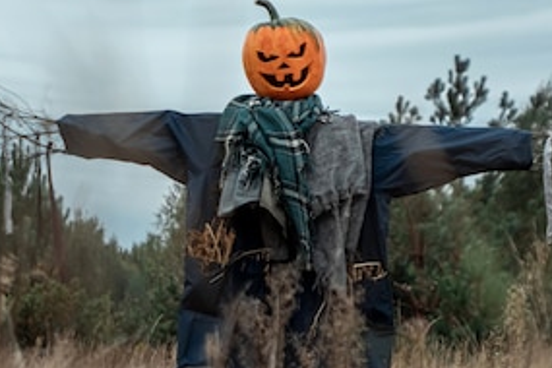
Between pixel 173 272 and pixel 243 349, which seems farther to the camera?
pixel 173 272

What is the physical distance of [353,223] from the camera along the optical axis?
891cm

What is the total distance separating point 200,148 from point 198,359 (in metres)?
1.10

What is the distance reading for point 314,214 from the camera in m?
8.82

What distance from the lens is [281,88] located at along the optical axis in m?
9.13

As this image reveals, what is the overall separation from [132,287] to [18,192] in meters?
3.39

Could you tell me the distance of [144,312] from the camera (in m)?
14.1

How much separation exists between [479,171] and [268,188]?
1149 millimetres

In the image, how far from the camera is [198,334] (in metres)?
8.94

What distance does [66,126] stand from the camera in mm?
9150

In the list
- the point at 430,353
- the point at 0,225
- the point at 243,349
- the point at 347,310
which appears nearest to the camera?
the point at 347,310

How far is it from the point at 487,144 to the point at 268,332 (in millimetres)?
2248

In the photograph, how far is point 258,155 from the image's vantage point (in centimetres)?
871

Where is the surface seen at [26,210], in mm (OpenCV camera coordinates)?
(-1518, 159, 10480)

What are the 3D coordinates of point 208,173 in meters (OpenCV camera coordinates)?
(-0.35, -0.06, 9.04)

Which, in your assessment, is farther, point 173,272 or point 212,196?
point 173,272

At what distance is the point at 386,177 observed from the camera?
8999mm

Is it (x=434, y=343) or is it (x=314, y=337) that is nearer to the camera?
(x=314, y=337)

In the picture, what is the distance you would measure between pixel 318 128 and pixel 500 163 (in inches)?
37.8

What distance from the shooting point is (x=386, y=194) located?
29.7 ft

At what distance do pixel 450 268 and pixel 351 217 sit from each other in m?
6.84

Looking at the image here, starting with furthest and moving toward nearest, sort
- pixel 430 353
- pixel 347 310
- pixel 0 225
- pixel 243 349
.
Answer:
pixel 430 353 → pixel 0 225 → pixel 243 349 → pixel 347 310

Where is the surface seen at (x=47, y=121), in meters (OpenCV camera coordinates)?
(-1.22, -0.34, 9.24)
